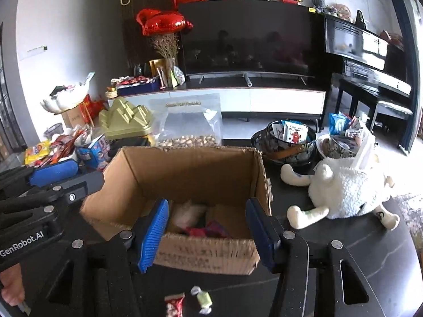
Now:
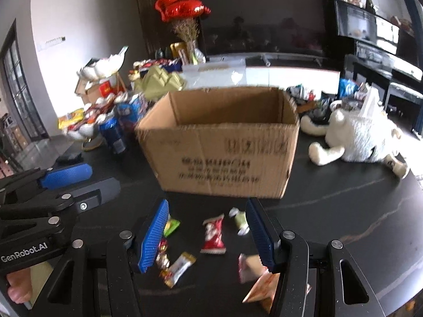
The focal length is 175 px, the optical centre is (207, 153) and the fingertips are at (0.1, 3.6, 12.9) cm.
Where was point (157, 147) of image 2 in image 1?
[106, 227]
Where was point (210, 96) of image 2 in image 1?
[170, 156]
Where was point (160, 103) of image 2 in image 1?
[114, 162]
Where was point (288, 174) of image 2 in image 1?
[255, 265]
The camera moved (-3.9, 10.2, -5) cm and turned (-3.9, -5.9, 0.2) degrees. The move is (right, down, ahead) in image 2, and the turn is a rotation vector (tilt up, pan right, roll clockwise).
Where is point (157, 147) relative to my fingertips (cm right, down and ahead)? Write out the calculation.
Match in image 1: (106, 227)
Lens distortion: too large to triangulate
Depth ≈ 25.7 cm
Right of the camera ≈ -7.5 cm
Down from the camera ≈ -1.0 cm
Offset = (right, down, depth) - fingertips = (-7.5, -1.0, 25.7) - (0.1, 3.6, 12.9) = (-7.6, -4.6, 12.8) cm
Between the fingers? no
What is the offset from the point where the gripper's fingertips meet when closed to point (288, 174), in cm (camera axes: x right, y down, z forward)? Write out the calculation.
Match in image 1: (255, 265)
Lens distortion: too large to triangulate
Depth ≈ 23.9 cm
Right of the camera ≈ 12.1 cm
Down from the camera ≈ 3.0 cm
Offset = (right, down, depth) - fingertips = (12.1, 3.0, 23.9) - (0.1, 3.6, 12.9) = (12.0, -0.6, 11.0) cm
Between the fingers? no
